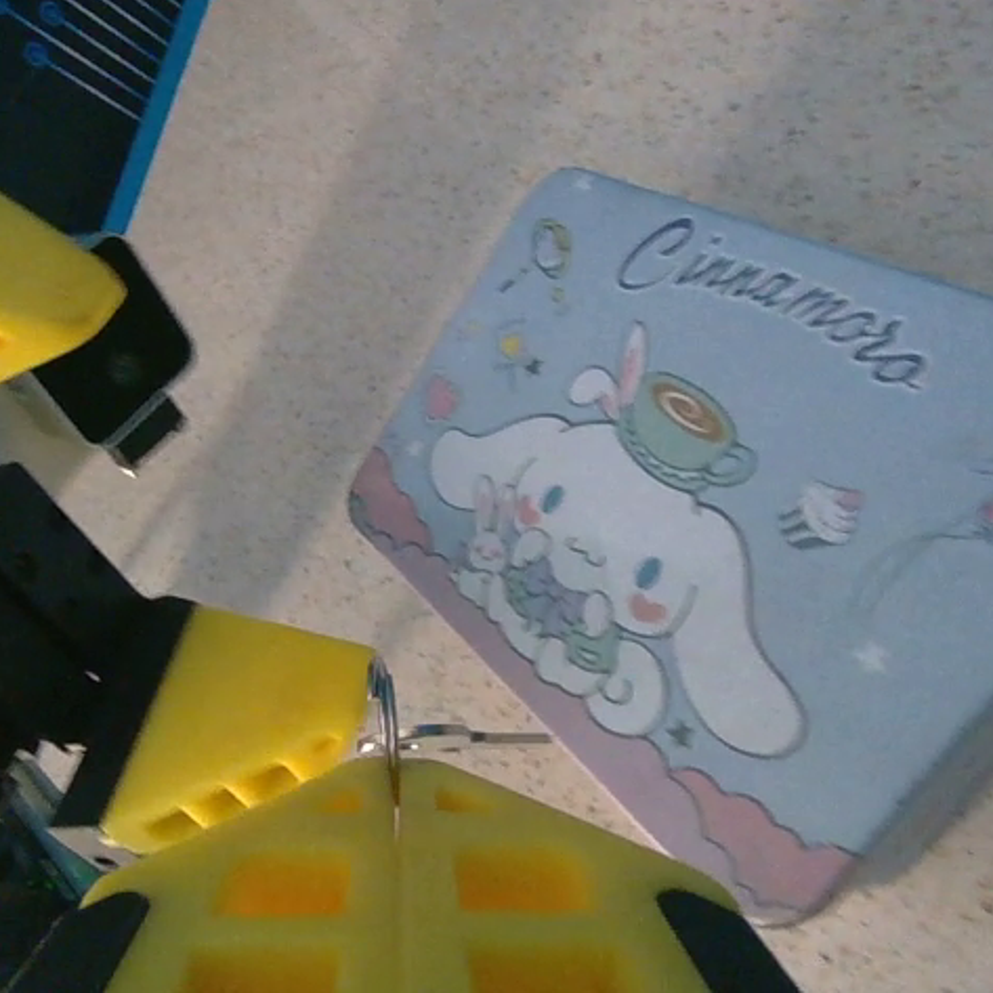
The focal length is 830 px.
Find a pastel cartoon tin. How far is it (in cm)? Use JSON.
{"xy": [761, 511], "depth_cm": 17.8}
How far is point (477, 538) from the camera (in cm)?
23.1
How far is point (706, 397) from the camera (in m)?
0.193
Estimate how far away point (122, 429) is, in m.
0.213
